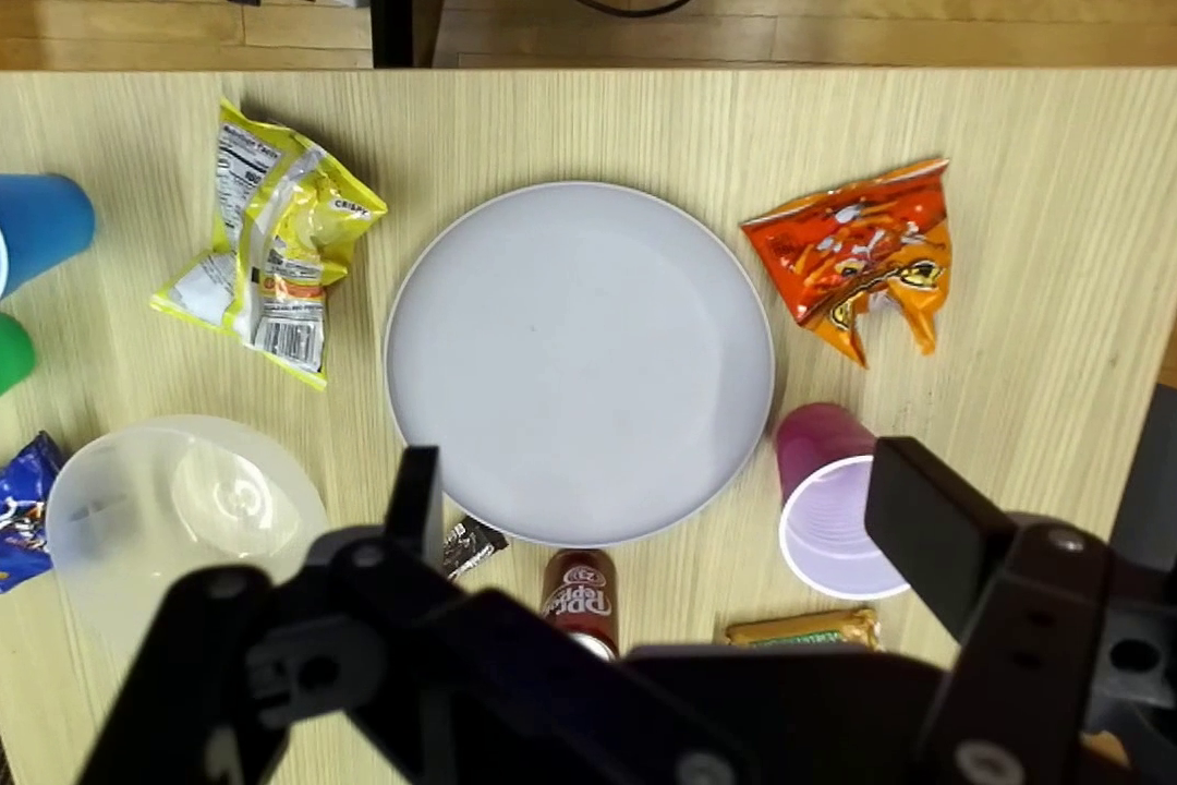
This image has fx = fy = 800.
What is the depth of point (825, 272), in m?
0.47
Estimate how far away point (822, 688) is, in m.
0.09
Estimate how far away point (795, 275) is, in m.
0.48
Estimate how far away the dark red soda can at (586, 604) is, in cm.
56.1
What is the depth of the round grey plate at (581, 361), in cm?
56.2
